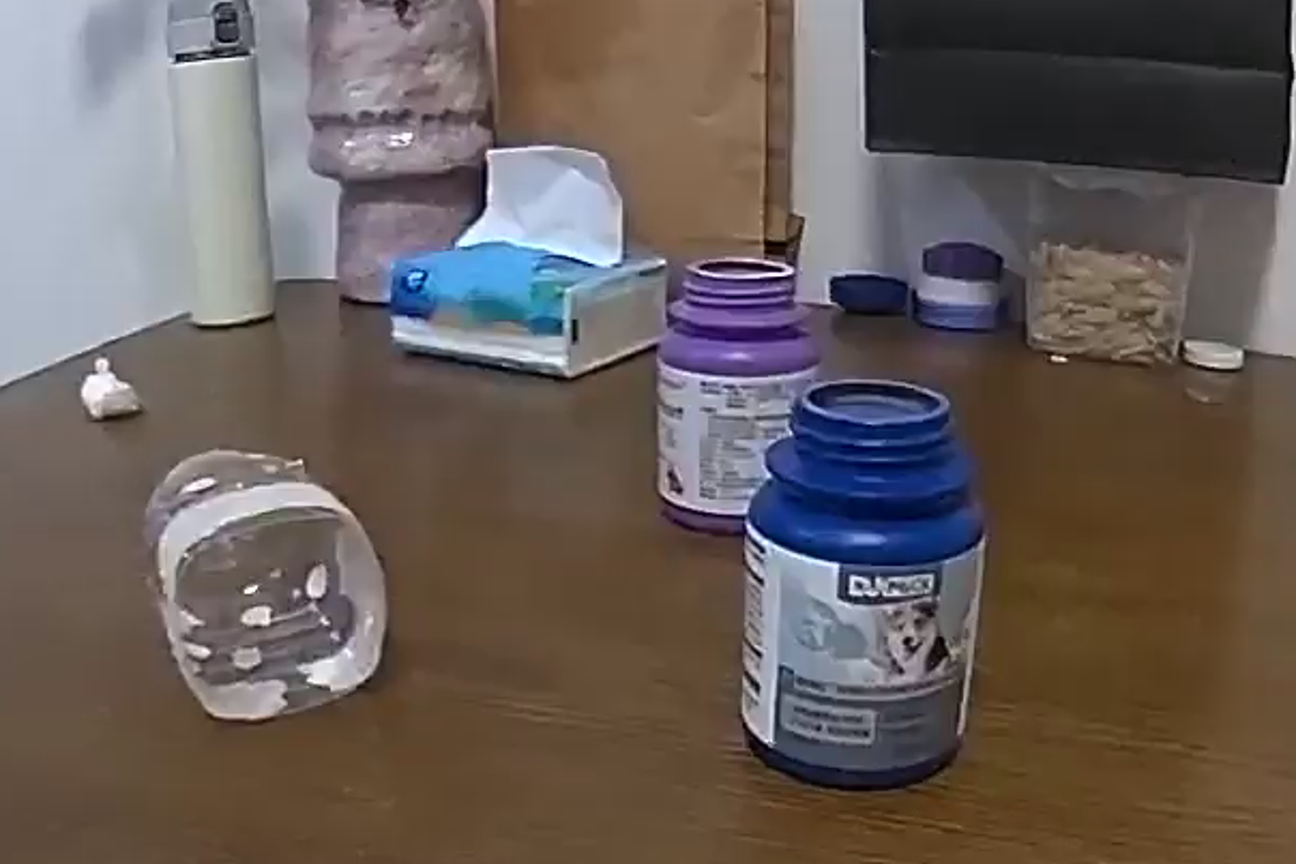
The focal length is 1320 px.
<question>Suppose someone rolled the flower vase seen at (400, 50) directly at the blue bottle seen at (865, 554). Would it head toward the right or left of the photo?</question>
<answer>Right.</answer>
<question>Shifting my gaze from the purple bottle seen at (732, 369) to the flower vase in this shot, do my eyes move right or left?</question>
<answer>Left.</answer>
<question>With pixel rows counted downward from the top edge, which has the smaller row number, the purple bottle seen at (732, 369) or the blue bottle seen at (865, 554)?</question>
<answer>The purple bottle.</answer>
